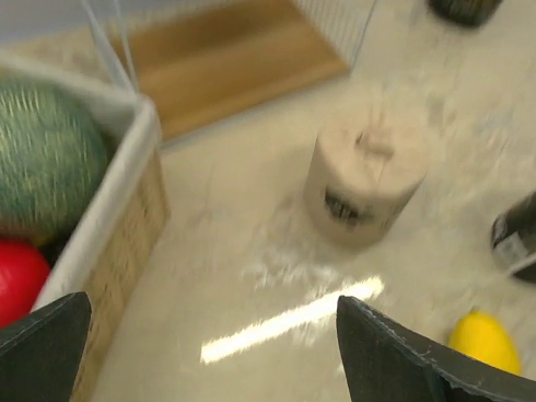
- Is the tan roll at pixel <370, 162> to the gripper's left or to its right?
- Right
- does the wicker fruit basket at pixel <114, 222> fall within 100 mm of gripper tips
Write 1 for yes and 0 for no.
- 0
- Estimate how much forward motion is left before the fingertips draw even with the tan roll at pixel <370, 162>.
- 22.7 cm
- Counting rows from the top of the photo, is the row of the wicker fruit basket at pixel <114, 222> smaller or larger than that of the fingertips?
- Smaller
